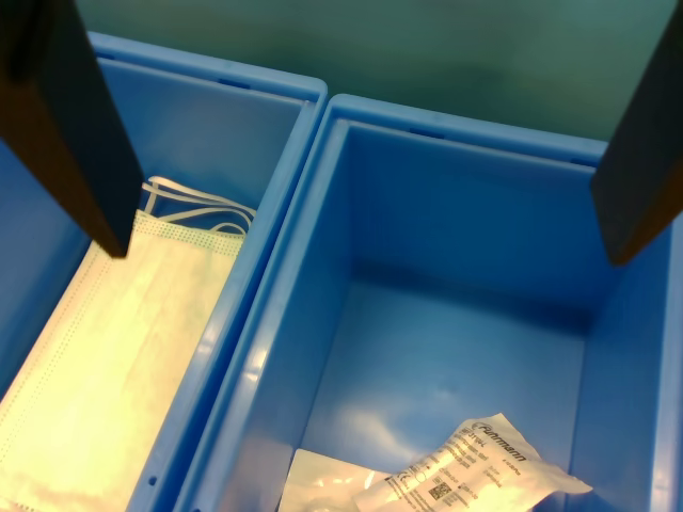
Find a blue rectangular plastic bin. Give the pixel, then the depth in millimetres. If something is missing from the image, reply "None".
(320, 267), 290 millimetres
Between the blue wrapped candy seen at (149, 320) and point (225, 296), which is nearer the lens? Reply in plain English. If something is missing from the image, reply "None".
None
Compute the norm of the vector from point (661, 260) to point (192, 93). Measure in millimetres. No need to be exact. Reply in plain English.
Looks like 214 millimetres.
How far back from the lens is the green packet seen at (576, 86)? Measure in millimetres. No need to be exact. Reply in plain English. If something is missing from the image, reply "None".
None
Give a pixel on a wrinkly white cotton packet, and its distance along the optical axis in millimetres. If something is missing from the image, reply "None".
(460, 469), 294 millimetres
